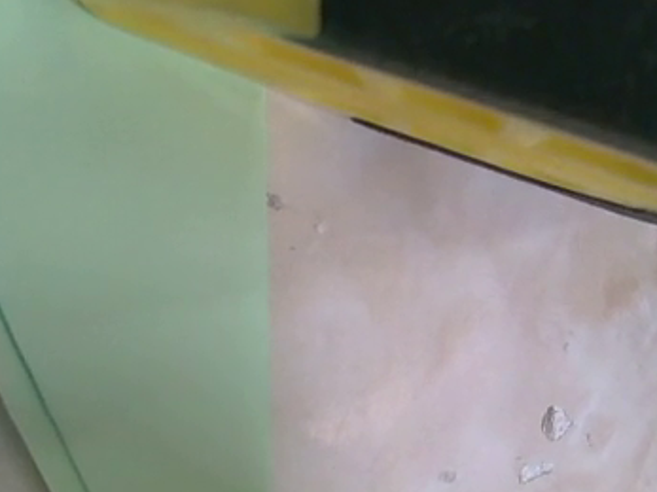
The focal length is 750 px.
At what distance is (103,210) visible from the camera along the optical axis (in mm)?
75

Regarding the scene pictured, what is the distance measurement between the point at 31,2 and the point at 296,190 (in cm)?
3.6

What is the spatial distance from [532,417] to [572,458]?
17mm

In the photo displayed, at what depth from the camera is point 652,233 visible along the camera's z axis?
0.16 m

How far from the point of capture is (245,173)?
87 mm

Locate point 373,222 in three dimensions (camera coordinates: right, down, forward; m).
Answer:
(0.006, -0.003, 0.102)

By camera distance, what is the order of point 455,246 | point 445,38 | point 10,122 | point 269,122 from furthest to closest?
1. point 455,246
2. point 269,122
3. point 10,122
4. point 445,38

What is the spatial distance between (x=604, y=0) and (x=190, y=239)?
0.06 m

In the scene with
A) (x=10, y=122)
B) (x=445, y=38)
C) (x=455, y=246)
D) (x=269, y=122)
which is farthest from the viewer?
(x=455, y=246)

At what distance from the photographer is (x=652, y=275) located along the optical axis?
0.517 feet

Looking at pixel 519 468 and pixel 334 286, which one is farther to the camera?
pixel 519 468

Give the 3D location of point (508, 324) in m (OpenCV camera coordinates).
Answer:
(0.030, 0.013, 0.123)

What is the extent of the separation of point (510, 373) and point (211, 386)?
59 mm

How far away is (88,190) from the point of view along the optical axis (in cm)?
7.4

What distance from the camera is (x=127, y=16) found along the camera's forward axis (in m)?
0.07

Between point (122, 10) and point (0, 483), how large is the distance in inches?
1.76

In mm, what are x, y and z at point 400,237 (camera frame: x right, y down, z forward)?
(10, -1, 105)

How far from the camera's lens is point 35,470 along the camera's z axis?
0.230ft

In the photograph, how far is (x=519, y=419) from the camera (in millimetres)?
126

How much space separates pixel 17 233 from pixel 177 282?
1.8cm

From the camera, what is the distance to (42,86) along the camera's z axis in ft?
0.23

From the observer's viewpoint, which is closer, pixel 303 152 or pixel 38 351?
pixel 38 351

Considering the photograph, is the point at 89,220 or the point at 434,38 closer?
the point at 434,38
